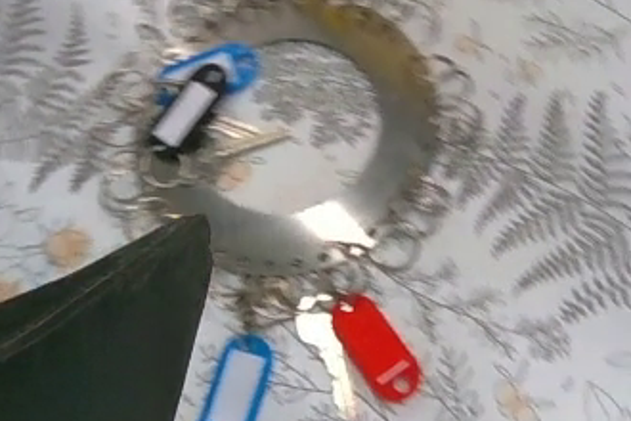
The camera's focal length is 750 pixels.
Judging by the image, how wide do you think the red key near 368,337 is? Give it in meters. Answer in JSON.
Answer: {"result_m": 0.020}
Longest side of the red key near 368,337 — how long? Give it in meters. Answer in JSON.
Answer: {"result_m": 0.046}
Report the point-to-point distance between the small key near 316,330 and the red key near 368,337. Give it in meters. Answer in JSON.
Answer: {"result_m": 0.023}
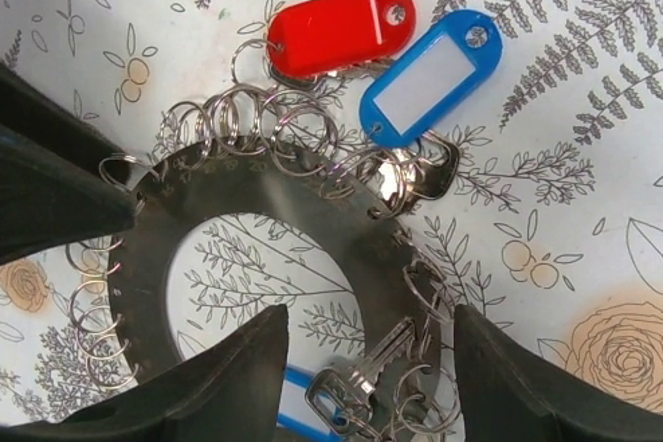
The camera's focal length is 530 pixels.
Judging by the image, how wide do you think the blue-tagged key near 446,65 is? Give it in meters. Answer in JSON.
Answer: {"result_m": 0.021}
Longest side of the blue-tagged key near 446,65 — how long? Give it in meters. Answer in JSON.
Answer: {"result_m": 0.049}
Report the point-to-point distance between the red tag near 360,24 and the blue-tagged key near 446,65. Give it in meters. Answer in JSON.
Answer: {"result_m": 0.029}
